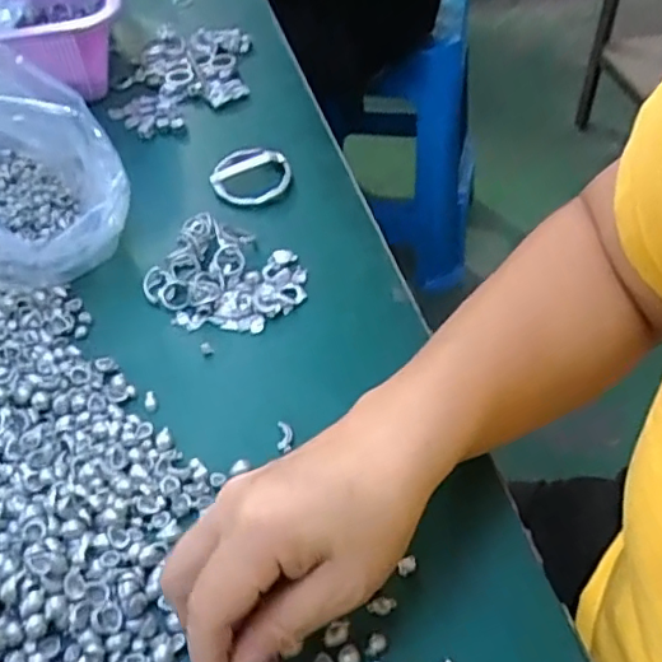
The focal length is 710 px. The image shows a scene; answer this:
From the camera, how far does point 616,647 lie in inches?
12.57

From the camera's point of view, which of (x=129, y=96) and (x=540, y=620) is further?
(x=129, y=96)

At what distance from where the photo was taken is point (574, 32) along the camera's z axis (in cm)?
171.1

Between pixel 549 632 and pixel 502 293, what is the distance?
0.513 ft

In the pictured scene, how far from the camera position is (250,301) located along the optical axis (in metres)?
0.450

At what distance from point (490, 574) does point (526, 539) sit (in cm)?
2.7

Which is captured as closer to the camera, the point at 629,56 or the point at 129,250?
the point at 129,250

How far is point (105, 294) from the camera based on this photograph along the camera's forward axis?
475mm

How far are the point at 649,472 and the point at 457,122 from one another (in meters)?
1.106

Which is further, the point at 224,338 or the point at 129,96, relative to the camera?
the point at 129,96

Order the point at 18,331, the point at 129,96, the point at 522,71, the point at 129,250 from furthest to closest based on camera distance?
1. the point at 522,71
2. the point at 129,96
3. the point at 129,250
4. the point at 18,331

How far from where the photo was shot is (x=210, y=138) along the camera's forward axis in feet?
1.879

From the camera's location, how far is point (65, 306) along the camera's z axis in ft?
1.501

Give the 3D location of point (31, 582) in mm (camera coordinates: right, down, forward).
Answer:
(-140, 117, 317)

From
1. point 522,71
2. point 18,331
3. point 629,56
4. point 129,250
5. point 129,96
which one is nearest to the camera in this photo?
point 18,331

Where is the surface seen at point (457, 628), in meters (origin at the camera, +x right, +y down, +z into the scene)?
(0.056, 0.132, 0.312)

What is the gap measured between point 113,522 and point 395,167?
4.036 ft

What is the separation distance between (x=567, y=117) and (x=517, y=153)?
0.439 ft

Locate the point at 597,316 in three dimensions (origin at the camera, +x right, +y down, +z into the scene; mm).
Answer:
(126, -6, 349)

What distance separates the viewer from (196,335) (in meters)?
0.440

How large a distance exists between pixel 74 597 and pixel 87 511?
0.044 meters

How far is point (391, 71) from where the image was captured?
111.5cm

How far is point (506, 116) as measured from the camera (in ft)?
5.610
